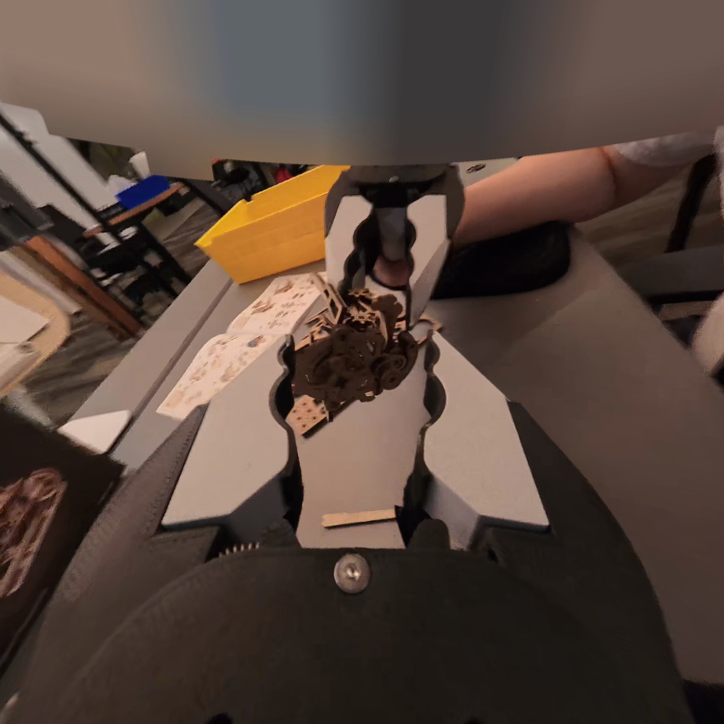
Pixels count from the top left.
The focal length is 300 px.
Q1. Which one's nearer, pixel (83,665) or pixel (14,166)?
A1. pixel (83,665)

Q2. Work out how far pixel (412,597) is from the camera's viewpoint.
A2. 4.7 cm

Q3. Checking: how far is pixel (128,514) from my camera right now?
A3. 6.3 cm

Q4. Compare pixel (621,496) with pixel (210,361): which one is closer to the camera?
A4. pixel (621,496)

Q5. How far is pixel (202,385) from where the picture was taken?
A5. 40.7 cm

